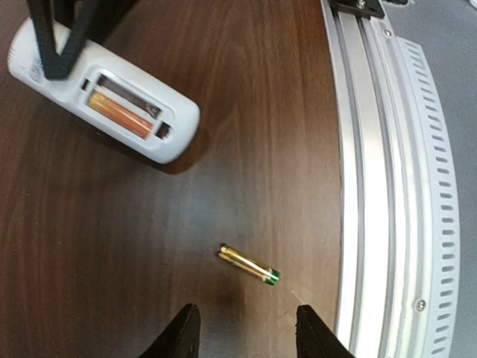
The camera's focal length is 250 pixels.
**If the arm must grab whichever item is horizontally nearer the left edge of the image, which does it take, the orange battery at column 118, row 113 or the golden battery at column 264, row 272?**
the orange battery

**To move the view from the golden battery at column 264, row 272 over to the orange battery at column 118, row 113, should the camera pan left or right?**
left

